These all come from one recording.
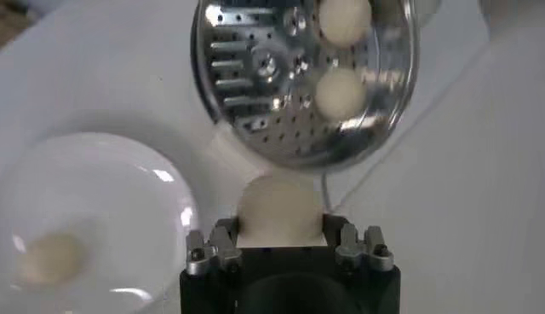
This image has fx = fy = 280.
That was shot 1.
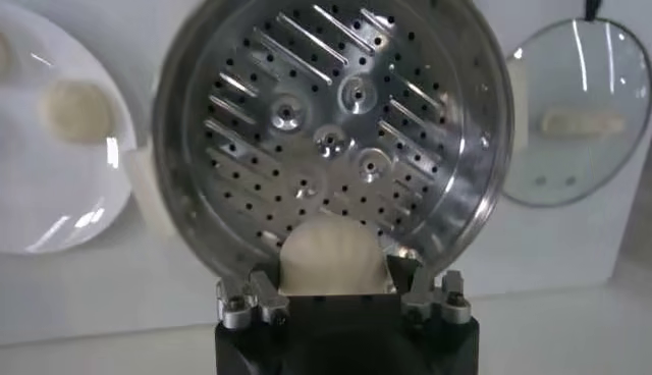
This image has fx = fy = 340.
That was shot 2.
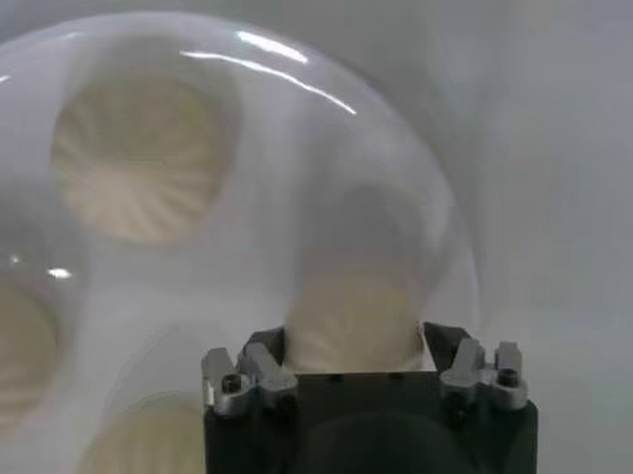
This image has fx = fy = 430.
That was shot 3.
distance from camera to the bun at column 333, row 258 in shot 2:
23 centimeters
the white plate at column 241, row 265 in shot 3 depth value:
24 centimeters
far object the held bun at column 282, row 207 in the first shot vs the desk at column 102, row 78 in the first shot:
the desk
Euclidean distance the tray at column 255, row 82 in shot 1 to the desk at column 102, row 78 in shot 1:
26 centimeters
